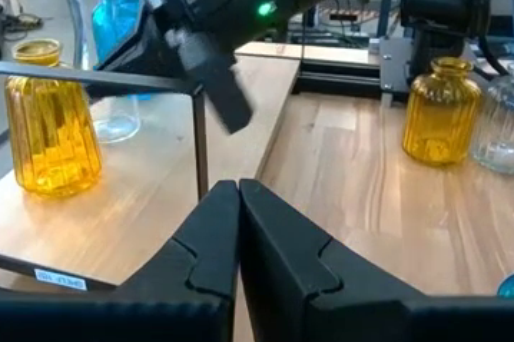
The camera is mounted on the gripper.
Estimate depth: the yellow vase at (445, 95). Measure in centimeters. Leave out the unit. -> 42.9
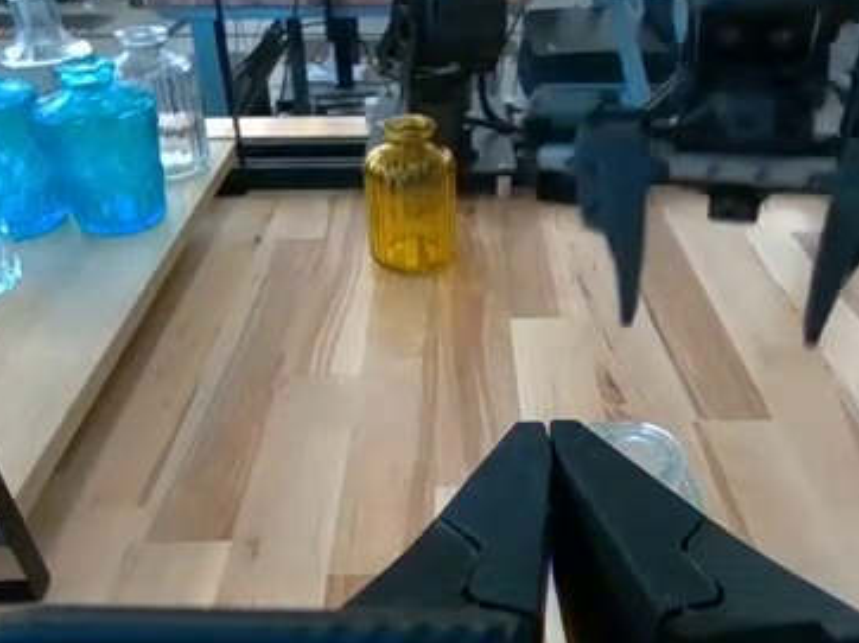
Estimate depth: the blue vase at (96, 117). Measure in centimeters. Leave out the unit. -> 44.0
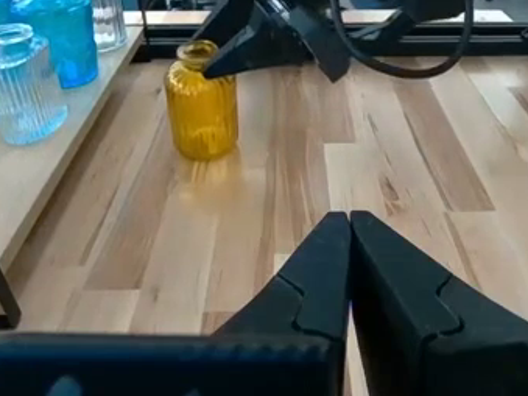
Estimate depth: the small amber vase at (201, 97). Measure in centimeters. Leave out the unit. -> 42.8
